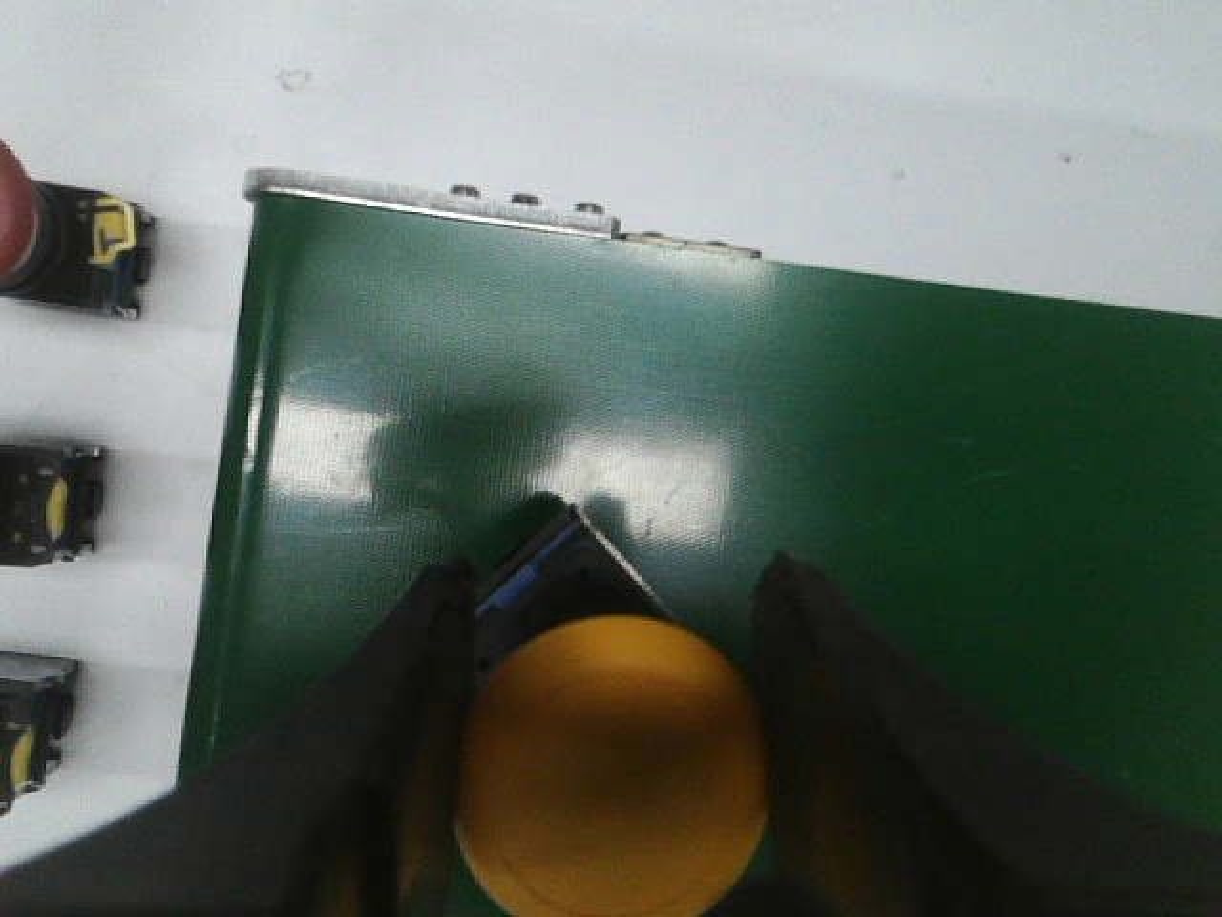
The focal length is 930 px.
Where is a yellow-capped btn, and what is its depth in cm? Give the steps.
Position in the image: (613, 793)
Opposite edges: (461, 766), (764, 766)
Span in the image = 764 - 461 = 303 px
Actual span ≈ 3.6 cm
Distance = focal length · actual span / span in the image = 930 · 3.6 / 303 = 11.0 cm
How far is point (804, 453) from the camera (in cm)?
20.8
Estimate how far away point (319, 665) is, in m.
0.19
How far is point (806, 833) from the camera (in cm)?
10.1
